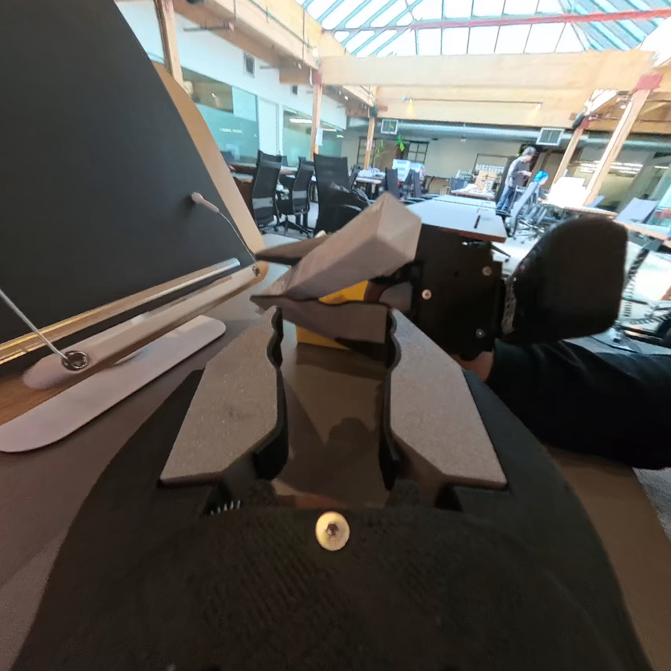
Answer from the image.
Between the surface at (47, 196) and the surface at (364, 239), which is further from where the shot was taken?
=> the surface at (47, 196)
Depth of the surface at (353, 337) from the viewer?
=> 7.1 in
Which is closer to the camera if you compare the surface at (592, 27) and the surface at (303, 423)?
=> the surface at (303, 423)
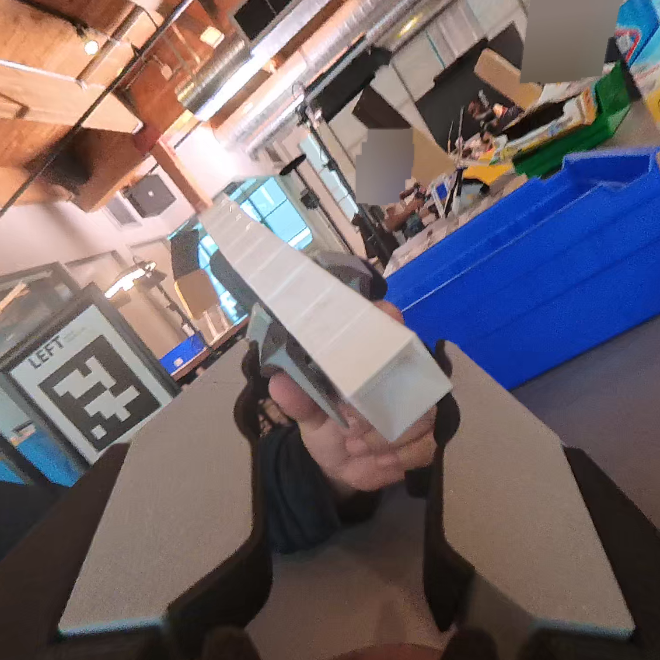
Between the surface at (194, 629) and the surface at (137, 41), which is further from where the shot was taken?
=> the surface at (137, 41)
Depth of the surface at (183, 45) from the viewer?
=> 188.5 in
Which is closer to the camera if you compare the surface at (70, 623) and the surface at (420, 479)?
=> the surface at (70, 623)
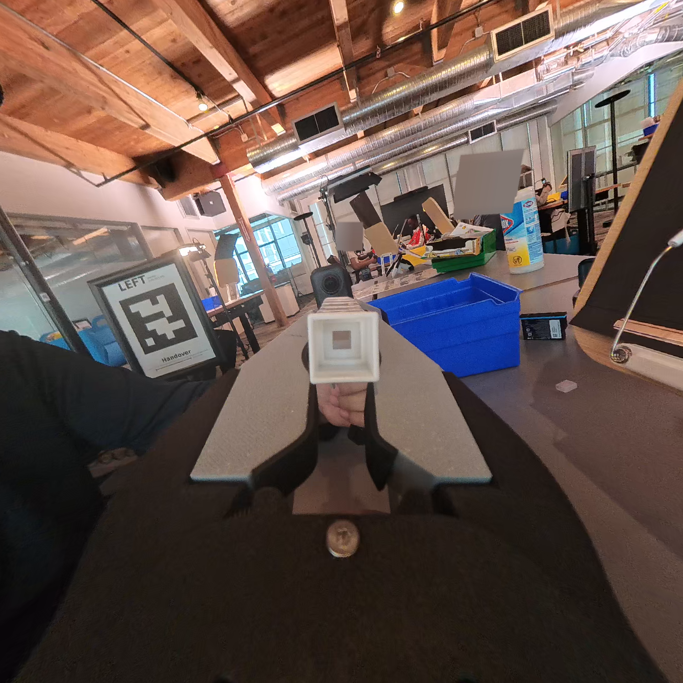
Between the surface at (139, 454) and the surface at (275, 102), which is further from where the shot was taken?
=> the surface at (275, 102)
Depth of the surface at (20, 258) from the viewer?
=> 42.4 in
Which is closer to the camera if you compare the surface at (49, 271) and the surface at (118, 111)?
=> the surface at (118, 111)
